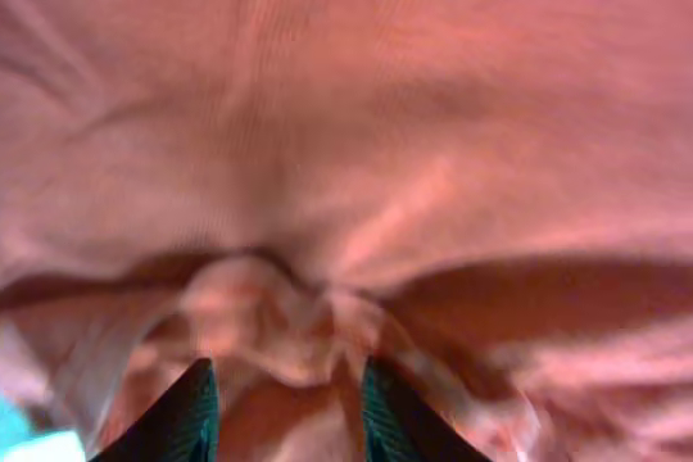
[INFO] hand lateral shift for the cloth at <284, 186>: Left: 0.1 centimeters.
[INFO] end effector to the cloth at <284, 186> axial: 1.2 centimeters.
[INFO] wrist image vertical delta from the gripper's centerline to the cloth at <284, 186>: Up: 4.2 centimeters.
